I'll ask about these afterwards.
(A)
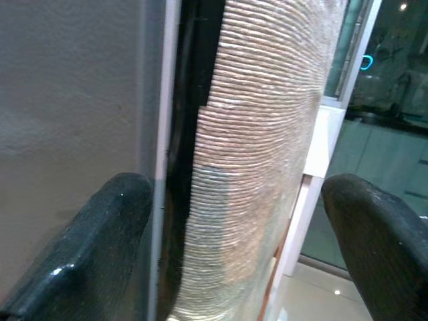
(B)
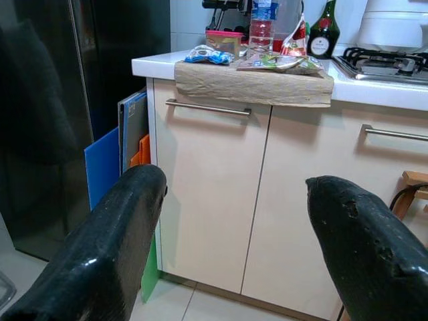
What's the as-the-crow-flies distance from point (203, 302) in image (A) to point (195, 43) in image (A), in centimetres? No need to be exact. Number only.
12
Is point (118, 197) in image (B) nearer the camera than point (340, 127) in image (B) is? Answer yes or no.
Yes
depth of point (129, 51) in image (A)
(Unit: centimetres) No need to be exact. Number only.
9
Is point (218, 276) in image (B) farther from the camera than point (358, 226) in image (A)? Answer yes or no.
Yes
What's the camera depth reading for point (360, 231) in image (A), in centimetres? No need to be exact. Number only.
8
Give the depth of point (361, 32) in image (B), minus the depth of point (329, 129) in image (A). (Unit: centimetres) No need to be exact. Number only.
-19
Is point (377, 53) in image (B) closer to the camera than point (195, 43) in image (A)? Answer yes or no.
No
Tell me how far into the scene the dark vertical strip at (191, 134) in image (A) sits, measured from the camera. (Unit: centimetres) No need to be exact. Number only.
10
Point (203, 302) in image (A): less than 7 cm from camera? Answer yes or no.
No
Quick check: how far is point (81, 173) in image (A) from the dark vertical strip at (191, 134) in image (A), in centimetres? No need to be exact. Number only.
5
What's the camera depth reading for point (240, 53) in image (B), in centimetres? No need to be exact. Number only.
67
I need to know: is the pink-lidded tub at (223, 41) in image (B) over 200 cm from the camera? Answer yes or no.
No
